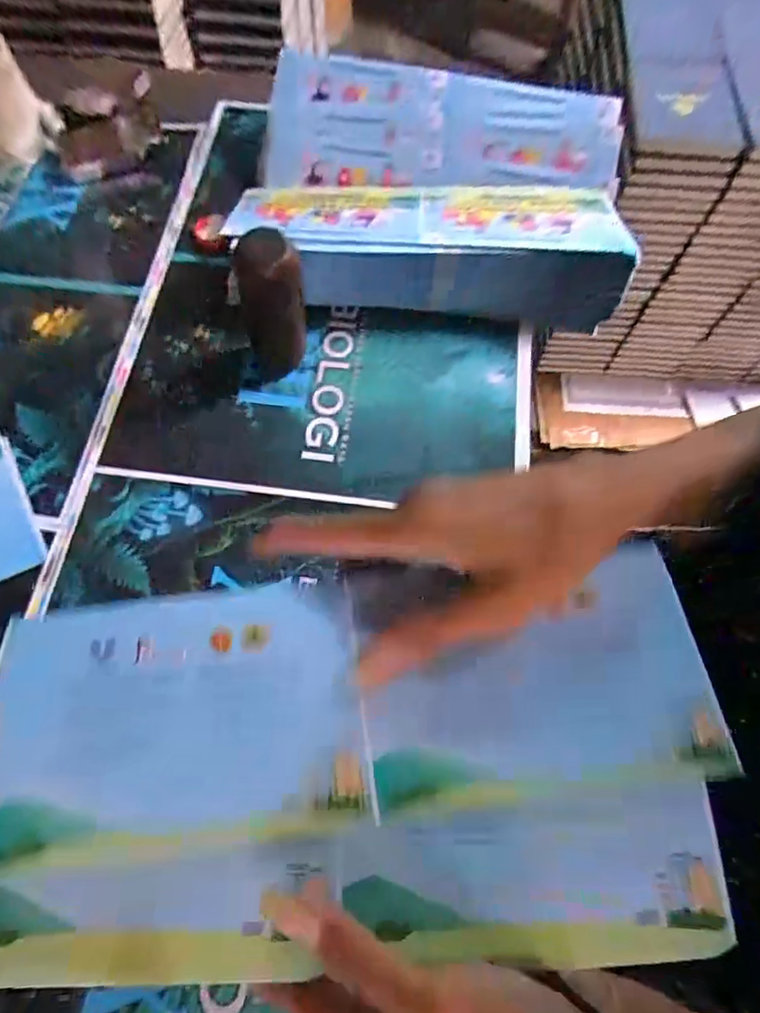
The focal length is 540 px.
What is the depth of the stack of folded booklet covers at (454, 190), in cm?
46.8
